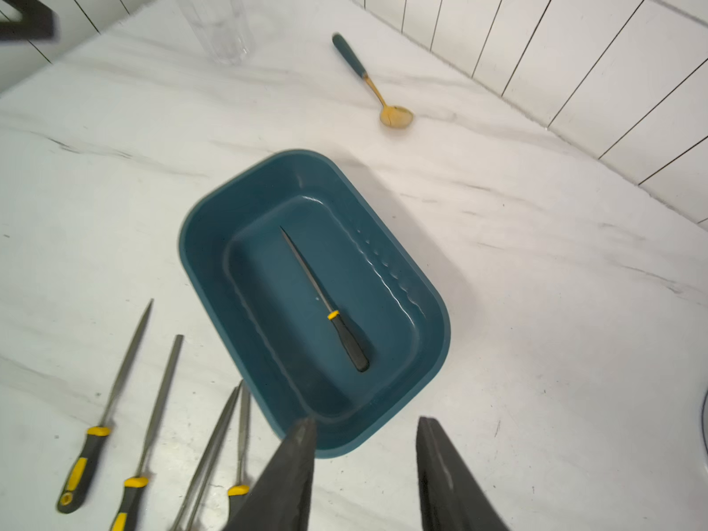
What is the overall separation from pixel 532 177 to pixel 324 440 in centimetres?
36.5

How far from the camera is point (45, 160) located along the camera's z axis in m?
0.39

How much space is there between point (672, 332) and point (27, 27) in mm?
551

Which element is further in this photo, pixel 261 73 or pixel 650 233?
pixel 261 73

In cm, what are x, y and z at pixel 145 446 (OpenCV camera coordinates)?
(-18.8, 15.3, 27.8)

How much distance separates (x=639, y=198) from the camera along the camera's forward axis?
0.35m

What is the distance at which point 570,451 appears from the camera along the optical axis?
0.27m

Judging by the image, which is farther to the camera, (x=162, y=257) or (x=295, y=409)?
(x=162, y=257)

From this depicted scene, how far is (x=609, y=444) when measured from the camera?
0.27m

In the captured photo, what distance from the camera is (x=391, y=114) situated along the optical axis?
388 mm

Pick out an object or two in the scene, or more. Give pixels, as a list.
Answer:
- clear cup (223, 26)

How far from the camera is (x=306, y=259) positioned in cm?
33.4

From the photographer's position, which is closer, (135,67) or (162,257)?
(162,257)

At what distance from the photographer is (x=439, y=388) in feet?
0.94

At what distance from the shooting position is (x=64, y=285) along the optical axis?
334 mm

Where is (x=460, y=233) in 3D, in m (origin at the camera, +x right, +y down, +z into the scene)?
(0.125, -0.034, 0.341)

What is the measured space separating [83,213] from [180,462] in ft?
0.94

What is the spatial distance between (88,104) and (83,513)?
448 millimetres
